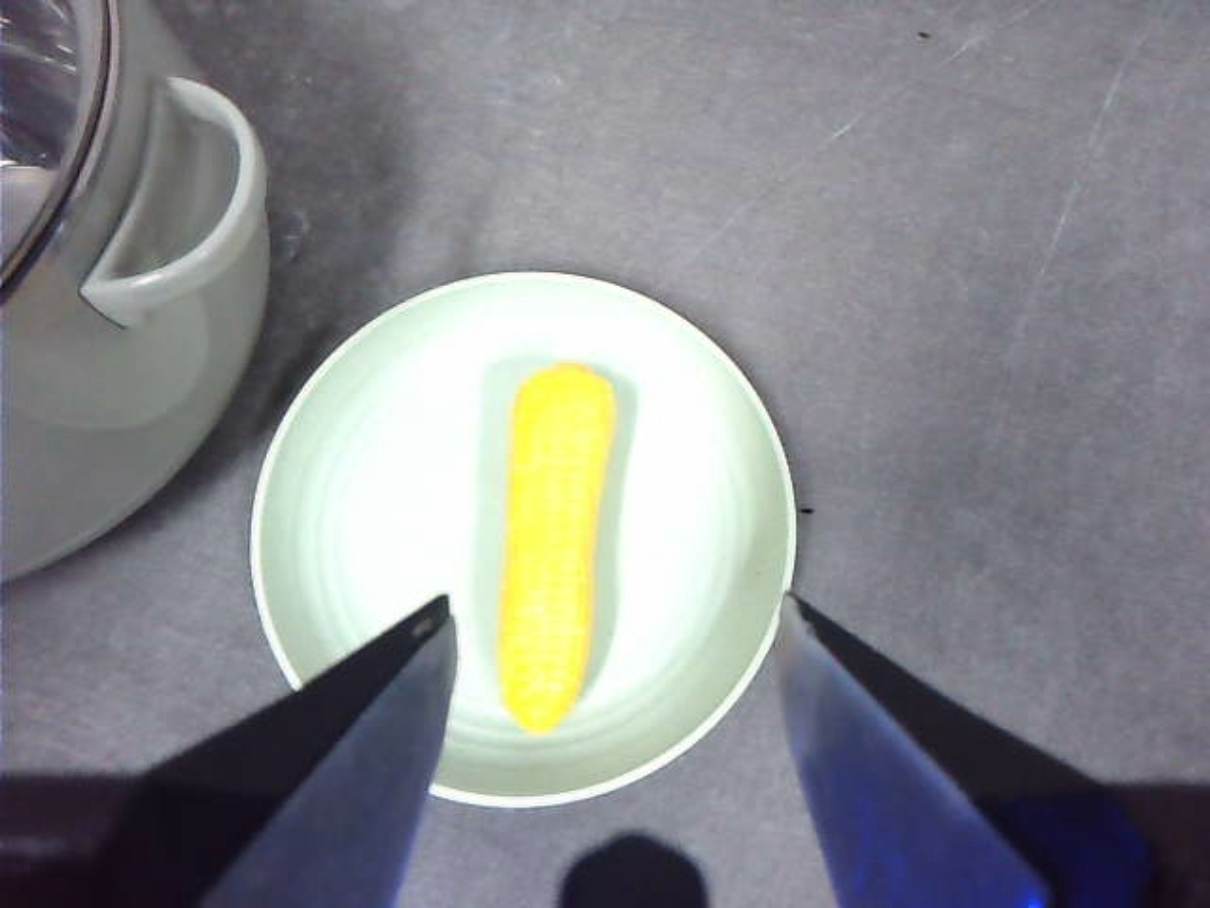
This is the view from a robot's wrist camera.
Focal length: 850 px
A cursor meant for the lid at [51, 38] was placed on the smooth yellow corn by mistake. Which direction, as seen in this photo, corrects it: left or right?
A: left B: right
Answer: A
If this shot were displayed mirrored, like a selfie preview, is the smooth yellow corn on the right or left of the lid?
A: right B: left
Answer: B
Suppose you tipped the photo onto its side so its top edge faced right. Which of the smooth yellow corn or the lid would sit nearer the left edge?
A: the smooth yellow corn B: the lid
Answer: A
